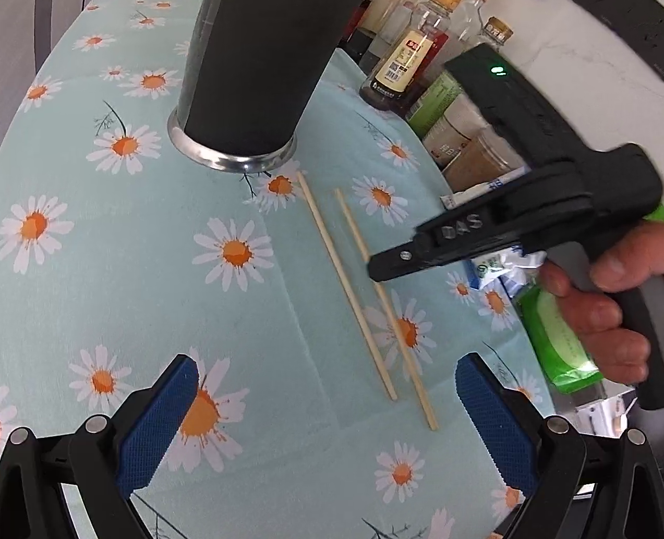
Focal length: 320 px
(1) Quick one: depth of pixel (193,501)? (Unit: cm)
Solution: 12.0 cm
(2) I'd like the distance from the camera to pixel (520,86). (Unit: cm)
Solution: 11.2 cm
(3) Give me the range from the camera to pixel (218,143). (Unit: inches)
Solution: 8.7 in
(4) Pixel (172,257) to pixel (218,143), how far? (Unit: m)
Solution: 0.097 m
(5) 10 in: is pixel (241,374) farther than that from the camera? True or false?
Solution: False
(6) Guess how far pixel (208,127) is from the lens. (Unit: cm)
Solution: 20.9 cm
